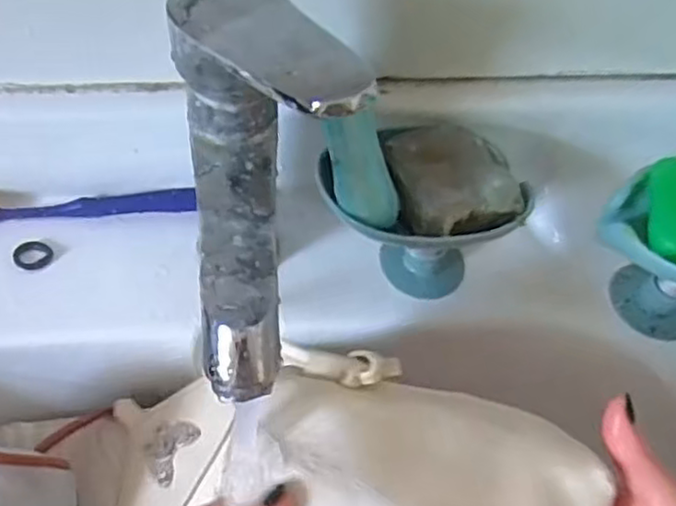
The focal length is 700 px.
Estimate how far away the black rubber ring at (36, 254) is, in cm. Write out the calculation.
Edge pixels: (11, 255), (54, 255)
Actual size ≈ 2.5 cm
Size in pixels = 54 - 11 = 43 px
Depth = focal length × actual size / size in pixels = 700 × 2.5 / 43 = 40.7 cm
